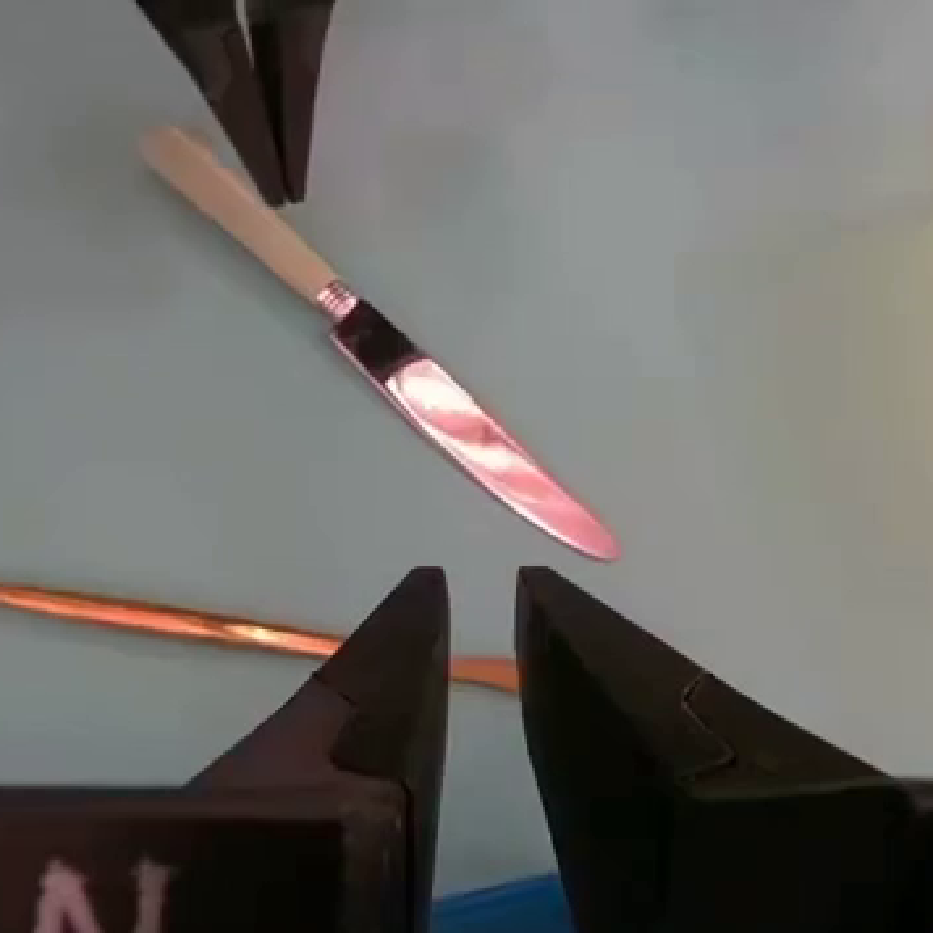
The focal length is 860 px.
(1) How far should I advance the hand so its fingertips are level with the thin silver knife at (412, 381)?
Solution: Approximately 147 mm.
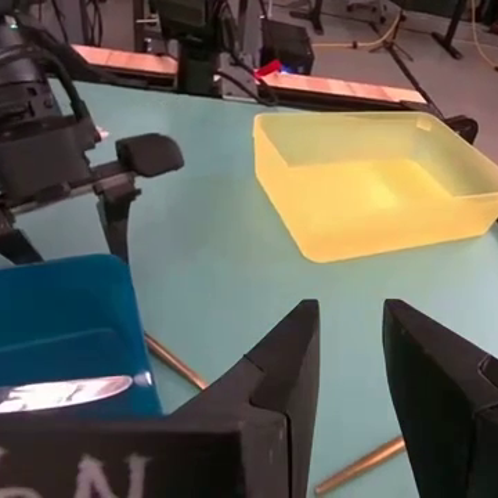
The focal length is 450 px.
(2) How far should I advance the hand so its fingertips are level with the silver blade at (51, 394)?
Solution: Approximately 132 mm.
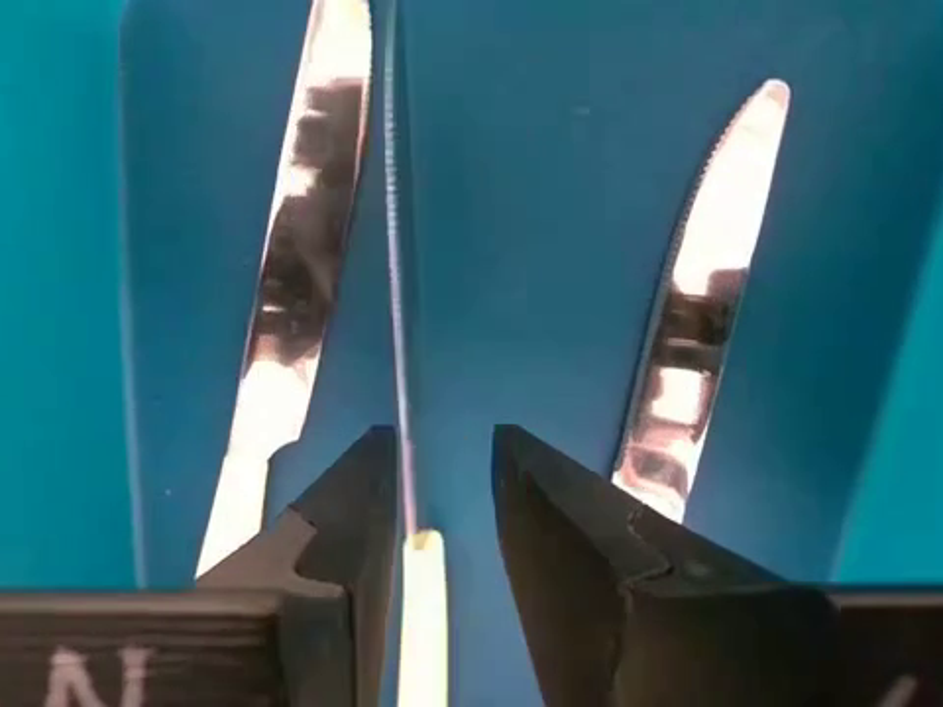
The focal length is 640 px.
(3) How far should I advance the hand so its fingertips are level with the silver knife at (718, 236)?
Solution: Approximately 33 mm.
